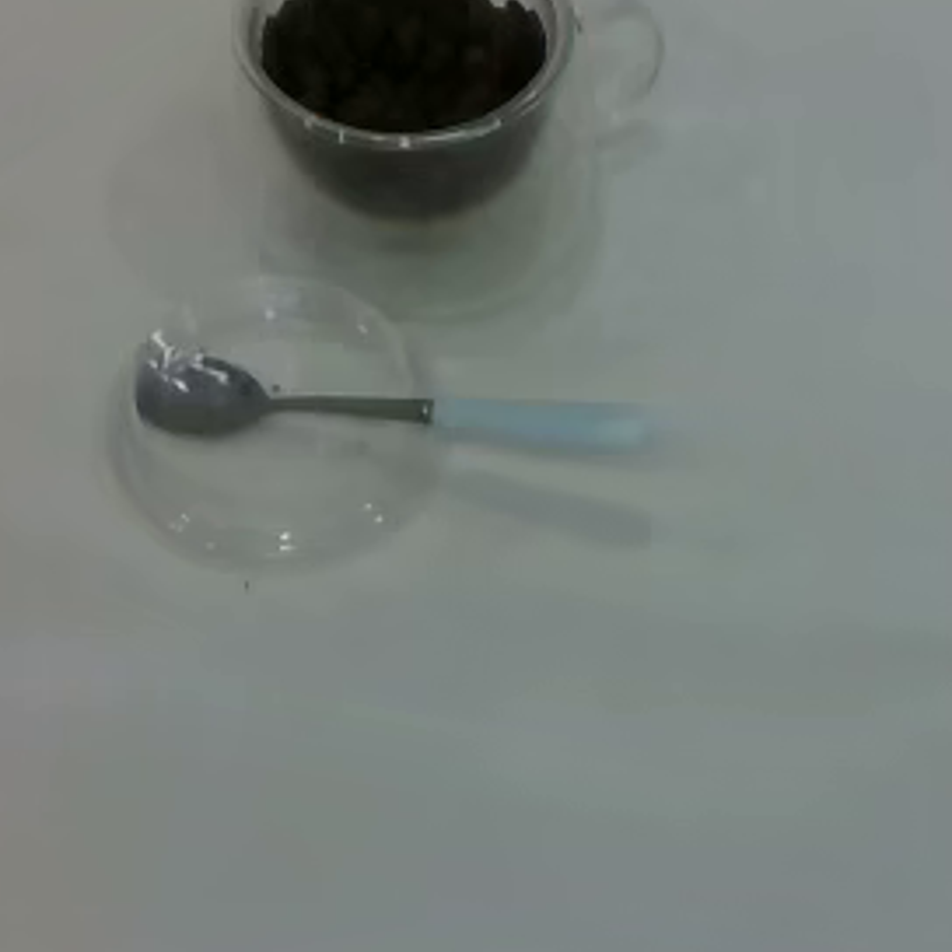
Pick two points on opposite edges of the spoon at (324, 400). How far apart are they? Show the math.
Actual size ≈ 13.6 cm
Edge pixels: (134, 393), (641, 412)
Apparent size = √((641 − 134)² + (412 − 393)²) = 507 px
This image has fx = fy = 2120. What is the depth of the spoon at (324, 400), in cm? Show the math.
Distance from the camera = focal length × actual size ÷ apparent size = 2120 × 13.6 ÷ 507 = 56.9 cm
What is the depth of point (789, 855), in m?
0.509
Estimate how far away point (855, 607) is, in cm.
54.7
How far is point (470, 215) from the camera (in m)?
0.585
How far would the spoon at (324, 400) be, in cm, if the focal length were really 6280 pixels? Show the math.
Distance from the camera = focal length × actual size ÷ apparent size = 6280 × 13.6 ÷ 507 = 168.5 cm
